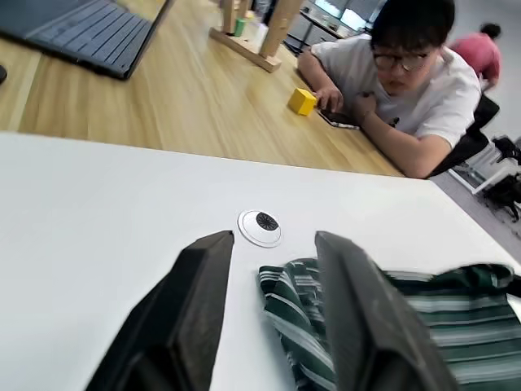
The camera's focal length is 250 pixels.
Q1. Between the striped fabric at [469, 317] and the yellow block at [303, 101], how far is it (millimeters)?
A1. 565

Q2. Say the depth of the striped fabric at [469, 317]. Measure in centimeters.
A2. 29.2

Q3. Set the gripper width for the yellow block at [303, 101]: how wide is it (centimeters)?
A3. 6.6

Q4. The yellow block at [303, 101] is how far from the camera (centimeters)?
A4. 64.9

